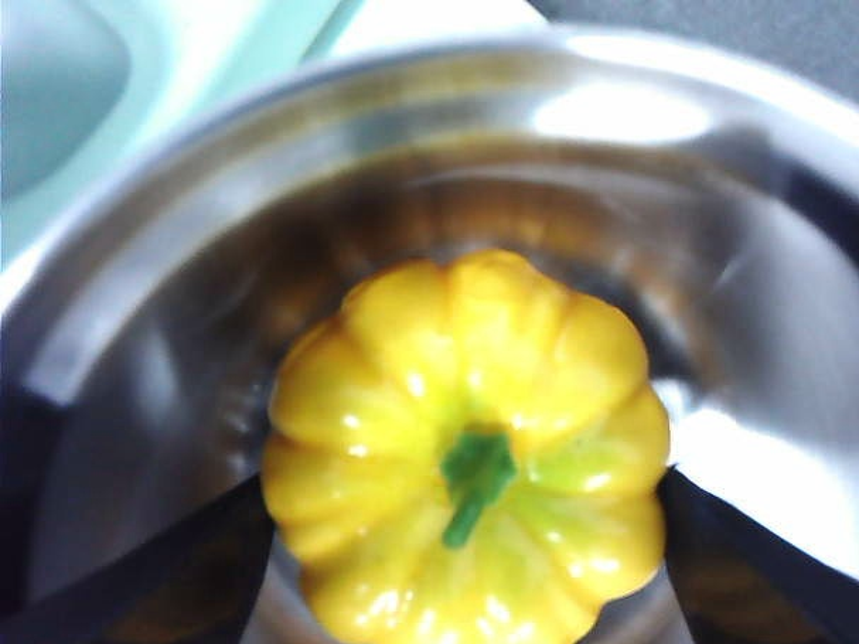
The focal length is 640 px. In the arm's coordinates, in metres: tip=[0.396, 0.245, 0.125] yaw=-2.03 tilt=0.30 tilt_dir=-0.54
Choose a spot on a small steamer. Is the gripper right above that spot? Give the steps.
Small steamer: at (738, 186)
Where the gripper would land: (469, 490)
Error right in the picture ≈ 0.050 m
Error up in the picture ≈ 0.059 m
Picture right, in the arm's axes = (cos(yaw), sin(yaw)) = (cos(-2.03), sin(-2.03)) = (-0.443, -0.896)
Picture up, in the arm's axes = (-sin(yaw), cos(yaw)) = (0.896, -0.443)
Move = error right × picture right + error up × picture up = 0.050 × (-0.443, -0.896) + 0.059 × (0.896, -0.443) = (0.031, -0.071) m
Goal = tip + move = (0.396, 0.245) + (0.031, -0.071) = (0.427, 0.174) m
Length of the move = √(0.031² + (-0.071)²) = 0.077 m
Lined up (within 0.02 m)? 0.077 ≥ 0.02, so no
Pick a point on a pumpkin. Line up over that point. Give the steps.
Pumpkin: at (467, 460)
Where the gripper would land: (469, 490)
Error right in the picture ≈ 0.000 m
Error up in the picture ≈ 0.012 m
Picture right, in the arm's axes = (cos(yaw), sin(yaw)) = (cos(-2.03), sin(-2.03)) = (-0.443, -0.896)
Picture up, in the arm's axes = (-sin(yaw), cos(yaw)) = (0.896, -0.443)
Move = error right × picture right + error up × picture up = 0.000 × (-0.443, -0.896) + 0.012 × (0.896, -0.443) = (0.011, -0.005) m
Goal = tip + move = (0.396, 0.245) + (0.011, -0.005) = (0.407, 0.240) m
Length of the move = √(0.011² + (-0.005)²) = 0.012 m
Lined up to begin with (within 0.02 m)? 0.012 < 0.02, so yes
